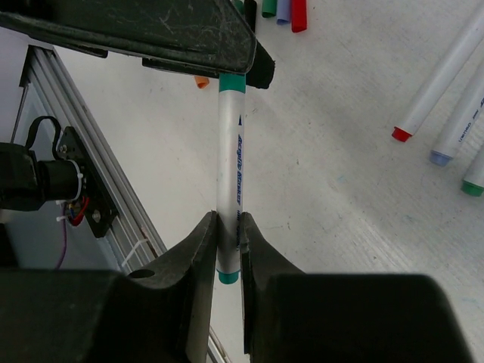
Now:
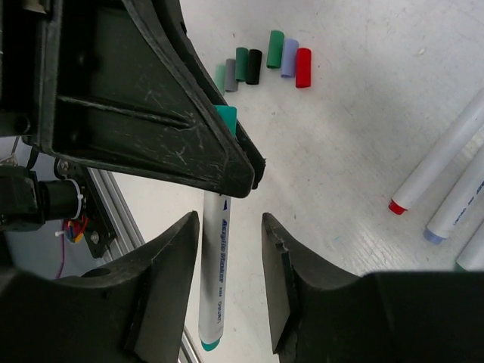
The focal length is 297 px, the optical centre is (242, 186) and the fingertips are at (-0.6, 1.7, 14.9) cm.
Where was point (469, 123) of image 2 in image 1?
[470, 35]
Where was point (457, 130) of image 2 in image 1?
[458, 44]
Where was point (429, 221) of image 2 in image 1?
[435, 144]
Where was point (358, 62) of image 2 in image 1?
out of view
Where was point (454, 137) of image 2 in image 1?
[455, 52]
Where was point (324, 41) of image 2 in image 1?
out of view
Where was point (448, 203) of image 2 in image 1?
[452, 122]
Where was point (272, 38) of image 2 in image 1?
out of view
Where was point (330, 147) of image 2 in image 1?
[330, 86]
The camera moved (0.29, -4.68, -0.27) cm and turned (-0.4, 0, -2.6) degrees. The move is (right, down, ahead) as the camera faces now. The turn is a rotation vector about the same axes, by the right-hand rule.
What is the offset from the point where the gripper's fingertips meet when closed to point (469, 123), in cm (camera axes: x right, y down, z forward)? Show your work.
Match in image 1: (470, 35)
Lens distortion: small
With the camera's turn undone = (470, 35) rotated by (0.4, 0, 2.6) degrees = (477, 43)
Disparity in y = 43 − 123 = -80 px
Pixels from centre = 43 − 186 = -143 px
Depth = (focal length × move down − pixels from centre × move ahead) ÷ disparity = (297 × (-4.68) − (-143) × (-0.27)) ÷ (-80) = (-1389.96 − 38.61) ÷ (-80) = -1428.57 ÷ (-80) = 17.9 cm
Right of the camera ≈ 13.9 cm
Down from the camera ≈ -3.8 cm
Offset = (right, down, depth) − fingertips = (13.9, -3.8, 17.9) − (-0.6, 1.7, 14.9) = (14.5, -5.5, 3.0) cm
Between the fingers? no
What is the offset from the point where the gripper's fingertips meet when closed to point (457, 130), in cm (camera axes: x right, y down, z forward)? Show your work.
Match in image 1: (458, 44)
Lens distortion: small
With the camera's turn undone = (458, 44) rotated by (0.4, 0, 2.6) degrees = (465, 51)
Disparity in y = 51 − 130 = -79 px
Pixels from centre = 51 − 186 = -135 px
Depth = (focal length × move down − pixels from centre × move ahead) ÷ disparity = (297 × (-4.68) − (-135) × (-0.27)) ÷ (-79) = (-1389.96 − 36.45) ÷ (-79) = -1426.41 ÷ (-79) = 18.1 cm
Right of the camera ≈ 13.3 cm
Down from the camera ≈ -3.4 cm
Offset = (right, down, depth) − fingertips = (13.3, -3.4, 18.1) − (-0.6, 1.7, 14.9) = (13.9, -5.1, 3.2) cm
Between the fingers? no
